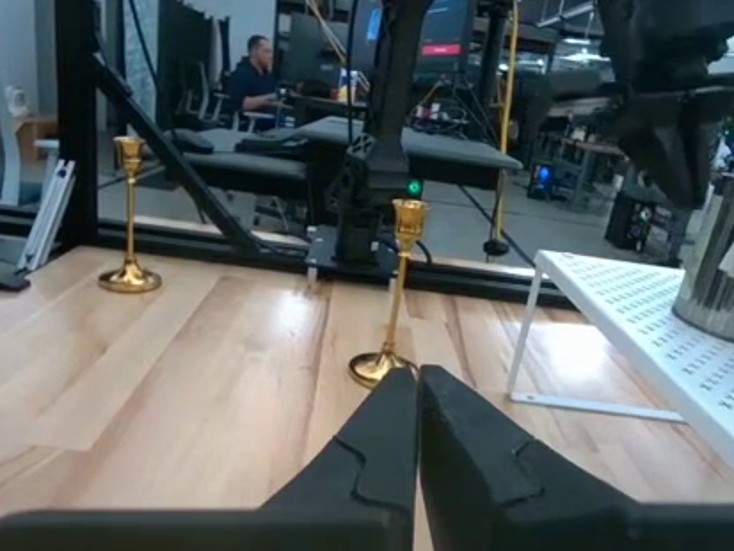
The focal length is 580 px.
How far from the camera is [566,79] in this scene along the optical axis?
383 millimetres

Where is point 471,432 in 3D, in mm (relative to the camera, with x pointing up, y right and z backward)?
(-21, 14, -76)

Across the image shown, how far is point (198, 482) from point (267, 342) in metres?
0.21

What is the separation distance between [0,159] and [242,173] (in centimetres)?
199.1

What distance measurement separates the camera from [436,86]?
1.20 metres

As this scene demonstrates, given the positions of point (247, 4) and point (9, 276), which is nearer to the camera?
point (9, 276)

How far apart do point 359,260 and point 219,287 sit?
0.19 metres

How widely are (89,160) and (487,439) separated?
29.91 inches

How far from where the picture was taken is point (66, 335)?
0.52 metres

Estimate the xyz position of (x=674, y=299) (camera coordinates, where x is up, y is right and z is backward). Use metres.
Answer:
(-0.017, 0.216, -0.405)

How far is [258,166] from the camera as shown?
3.811ft

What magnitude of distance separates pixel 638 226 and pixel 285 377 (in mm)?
4349

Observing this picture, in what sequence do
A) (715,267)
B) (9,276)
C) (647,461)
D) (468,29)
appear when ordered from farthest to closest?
1. (468,29)
2. (9,276)
3. (647,461)
4. (715,267)

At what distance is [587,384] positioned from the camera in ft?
1.84

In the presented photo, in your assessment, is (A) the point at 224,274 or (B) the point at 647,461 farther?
(A) the point at 224,274

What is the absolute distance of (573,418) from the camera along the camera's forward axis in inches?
19.71

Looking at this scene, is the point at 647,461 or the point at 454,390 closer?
the point at 454,390

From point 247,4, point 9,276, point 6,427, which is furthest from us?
point 247,4

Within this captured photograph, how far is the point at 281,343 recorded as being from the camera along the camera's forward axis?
1.830ft

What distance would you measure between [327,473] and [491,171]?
45.77 inches

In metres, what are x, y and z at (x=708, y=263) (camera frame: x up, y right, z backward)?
(0.007, 0.203, -0.344)

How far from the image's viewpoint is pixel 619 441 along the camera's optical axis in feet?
1.55

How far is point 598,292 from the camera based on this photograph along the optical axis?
1.277 ft
